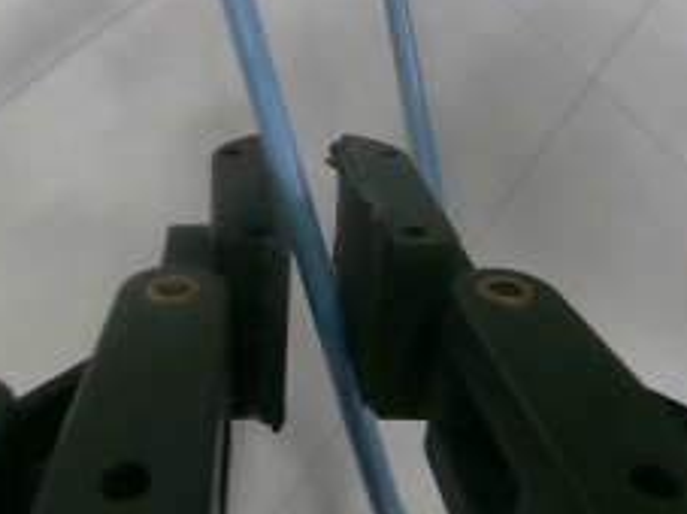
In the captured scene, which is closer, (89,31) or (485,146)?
(89,31)

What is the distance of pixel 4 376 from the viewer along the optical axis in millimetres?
109

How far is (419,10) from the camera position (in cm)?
17.2

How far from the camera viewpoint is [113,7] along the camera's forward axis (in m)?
0.138

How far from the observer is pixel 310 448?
4.99 inches

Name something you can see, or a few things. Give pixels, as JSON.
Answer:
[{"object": "blue wire", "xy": [285, 161]}]

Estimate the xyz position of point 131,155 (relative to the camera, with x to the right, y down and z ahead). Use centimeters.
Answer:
(-4.3, -2.1, 13.0)

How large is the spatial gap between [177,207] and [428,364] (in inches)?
2.55

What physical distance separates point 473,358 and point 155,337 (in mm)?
35

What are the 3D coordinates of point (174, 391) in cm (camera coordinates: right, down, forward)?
(-1.6, 1.3, 6.1)

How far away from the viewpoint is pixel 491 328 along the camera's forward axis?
0.075m

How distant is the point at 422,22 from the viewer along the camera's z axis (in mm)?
171

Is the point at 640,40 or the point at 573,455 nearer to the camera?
the point at 573,455

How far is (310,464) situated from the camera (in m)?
0.126

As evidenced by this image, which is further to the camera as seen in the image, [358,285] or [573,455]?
[358,285]

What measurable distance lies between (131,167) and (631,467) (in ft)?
0.342

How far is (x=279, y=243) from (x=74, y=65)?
7.5cm

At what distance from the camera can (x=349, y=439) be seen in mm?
129
